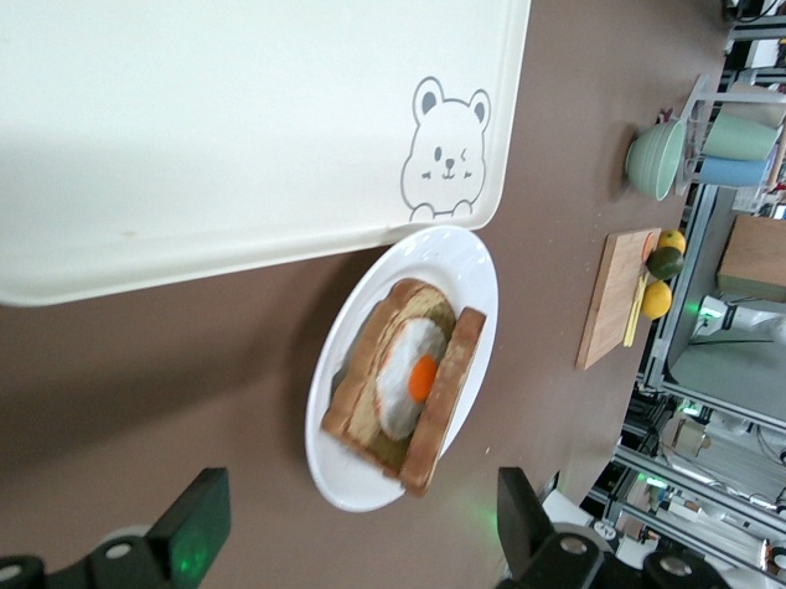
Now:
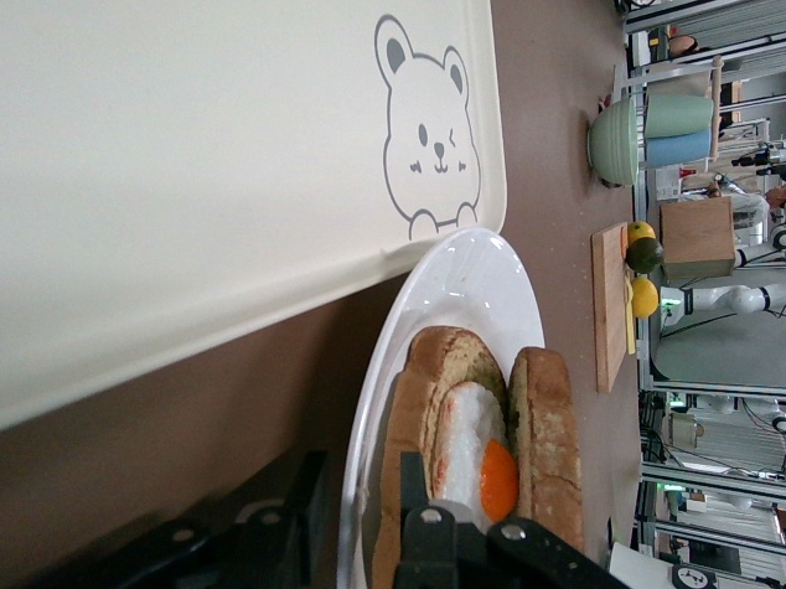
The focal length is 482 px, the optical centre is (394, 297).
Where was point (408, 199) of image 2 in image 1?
[415, 195]
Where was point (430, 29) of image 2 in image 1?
[464, 79]
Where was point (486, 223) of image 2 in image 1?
[475, 217]
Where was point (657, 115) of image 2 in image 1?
[720, 136]
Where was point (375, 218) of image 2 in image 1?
[386, 206]
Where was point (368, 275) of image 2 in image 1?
[372, 241]
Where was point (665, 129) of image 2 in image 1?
[725, 151]
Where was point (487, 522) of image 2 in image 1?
[409, 398]
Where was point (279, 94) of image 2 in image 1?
[342, 134]
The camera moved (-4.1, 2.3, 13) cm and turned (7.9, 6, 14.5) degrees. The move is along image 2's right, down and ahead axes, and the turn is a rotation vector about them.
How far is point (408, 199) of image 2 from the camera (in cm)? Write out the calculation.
Same point in image 1: (415, 195)
Lens distortion: small
Corrected for the turn = (415, 195) rotated by (-7.9, -6, -14.5) degrees = (347, 266)
Disparity in y = 266 − 199 = 67 px
Pixels from centre = 266 − 297 = -31 px
Depth = (focal length × move down − pixels from centre × move ahead) ÷ disparity = (482 × 2.3 − (-31) × 13) ÷ 67 = (1108.6 − (-403)) ÷ 67 = 1511.6 ÷ 67 = 22.6 cm
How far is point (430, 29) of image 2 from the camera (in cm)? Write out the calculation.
Same point in image 1: (464, 79)
Lens distortion: small
Corrected for the turn = (464, 79) rotated by (-7.9, -6, -14.5) degrees = (366, 151)
Disparity in y = 151 − 29 = 122 px
Pixels from centre = 151 − 297 = -146 px
Depth = (focal length × move down − pixels from centre × move ahead) ÷ disparity = (482 × 2.3 − (-146) × 13) ÷ 122 = (1108.6 − (-1898)) ÷ 122 = 3006.6 ÷ 122 = 24.6 cm
